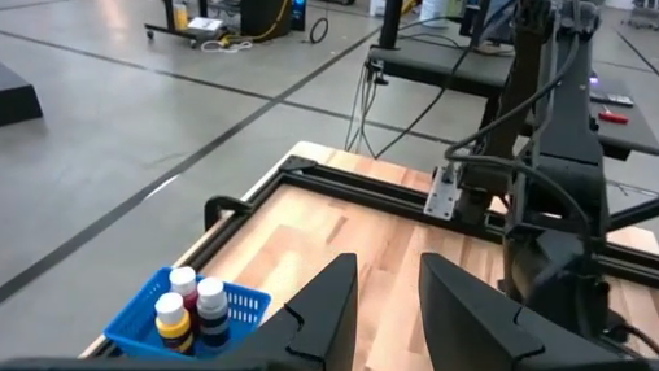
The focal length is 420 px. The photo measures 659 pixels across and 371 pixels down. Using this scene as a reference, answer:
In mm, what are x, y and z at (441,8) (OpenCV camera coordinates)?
(350, -550, 1297)

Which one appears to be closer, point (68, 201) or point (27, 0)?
point (68, 201)

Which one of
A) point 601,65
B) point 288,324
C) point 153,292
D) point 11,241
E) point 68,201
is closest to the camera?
point 288,324

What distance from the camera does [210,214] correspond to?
0.72 meters

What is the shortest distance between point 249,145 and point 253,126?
0.28 meters

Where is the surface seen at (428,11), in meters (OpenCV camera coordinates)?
(0.313, -0.548, 1.315)

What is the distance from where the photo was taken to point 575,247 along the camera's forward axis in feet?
1.00

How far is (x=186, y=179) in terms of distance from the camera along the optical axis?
92.40 inches

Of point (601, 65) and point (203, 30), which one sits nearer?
point (203, 30)

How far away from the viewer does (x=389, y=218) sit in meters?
0.77

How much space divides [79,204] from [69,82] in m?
1.65

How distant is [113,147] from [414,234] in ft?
7.76

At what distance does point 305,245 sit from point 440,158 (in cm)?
216.9

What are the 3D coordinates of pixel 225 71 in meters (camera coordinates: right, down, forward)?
(-0.902, -0.986, 3.729)

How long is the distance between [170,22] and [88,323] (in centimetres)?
346.2

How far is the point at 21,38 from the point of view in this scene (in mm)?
3973

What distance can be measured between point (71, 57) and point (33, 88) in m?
1.13

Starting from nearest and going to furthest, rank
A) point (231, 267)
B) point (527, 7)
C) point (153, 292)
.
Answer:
point (527, 7) → point (153, 292) → point (231, 267)

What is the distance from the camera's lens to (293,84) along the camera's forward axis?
11.814ft

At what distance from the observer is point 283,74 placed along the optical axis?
3.78 metres

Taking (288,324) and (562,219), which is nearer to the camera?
(288,324)

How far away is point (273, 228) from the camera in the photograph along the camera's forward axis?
2.360 feet

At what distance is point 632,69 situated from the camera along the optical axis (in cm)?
468.3
